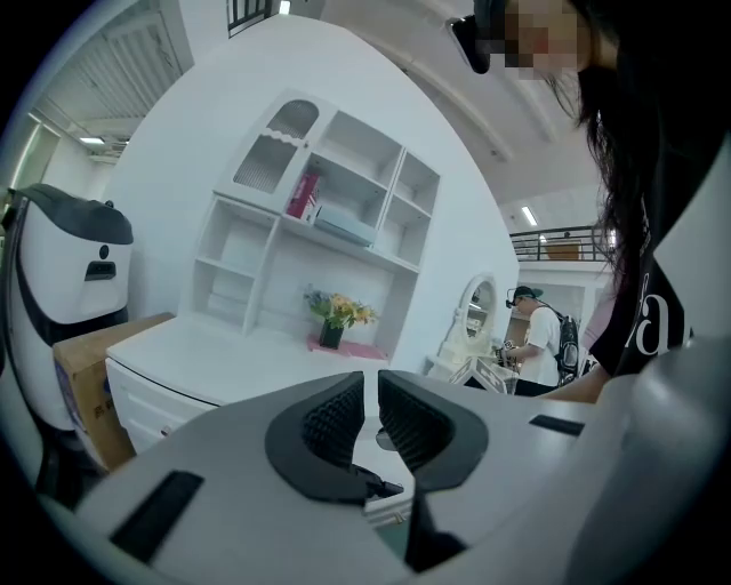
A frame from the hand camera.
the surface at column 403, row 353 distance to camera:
1183 mm
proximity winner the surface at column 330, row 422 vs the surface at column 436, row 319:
the surface at column 330, row 422
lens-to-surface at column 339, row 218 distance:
617 mm
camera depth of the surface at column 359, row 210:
946 mm
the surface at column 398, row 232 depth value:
1075 mm
